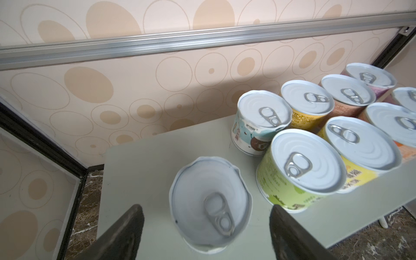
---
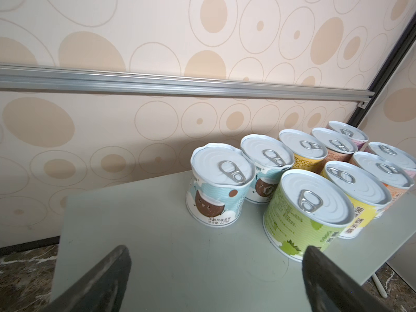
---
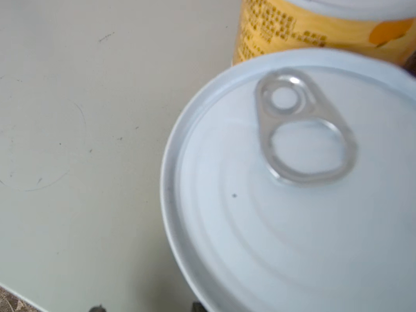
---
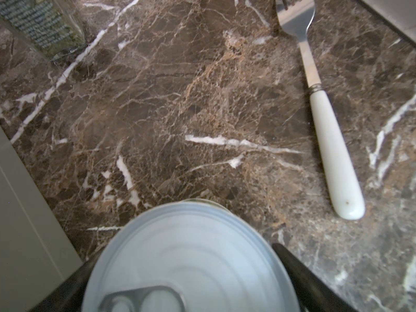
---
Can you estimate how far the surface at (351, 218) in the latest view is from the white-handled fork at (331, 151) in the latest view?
4.0 centimeters
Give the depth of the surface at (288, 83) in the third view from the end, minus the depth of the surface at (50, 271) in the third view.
39.4 centimeters
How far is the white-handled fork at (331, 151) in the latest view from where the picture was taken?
12.4 centimeters
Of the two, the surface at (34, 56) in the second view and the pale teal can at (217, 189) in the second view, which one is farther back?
the surface at (34, 56) in the second view
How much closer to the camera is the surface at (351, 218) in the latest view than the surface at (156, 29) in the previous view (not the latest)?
5.4 centimeters
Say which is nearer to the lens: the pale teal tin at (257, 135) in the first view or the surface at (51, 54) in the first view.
the pale teal tin at (257, 135) in the first view
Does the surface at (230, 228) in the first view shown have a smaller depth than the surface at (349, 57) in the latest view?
yes
